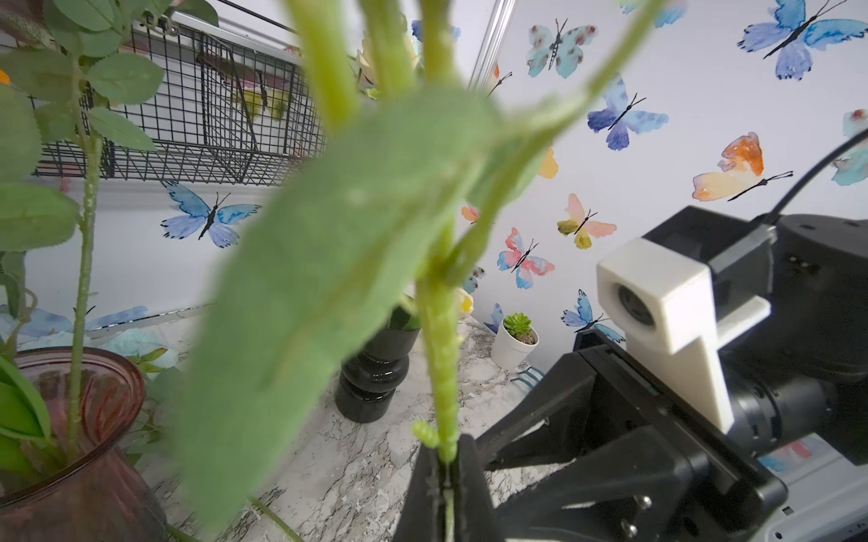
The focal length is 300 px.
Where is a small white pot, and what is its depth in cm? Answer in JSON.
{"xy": [511, 351], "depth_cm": 67.4}
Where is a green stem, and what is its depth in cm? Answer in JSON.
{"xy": [263, 506], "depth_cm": 34.1}
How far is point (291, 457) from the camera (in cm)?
39.5
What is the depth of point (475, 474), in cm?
7.6
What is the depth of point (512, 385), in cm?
67.4
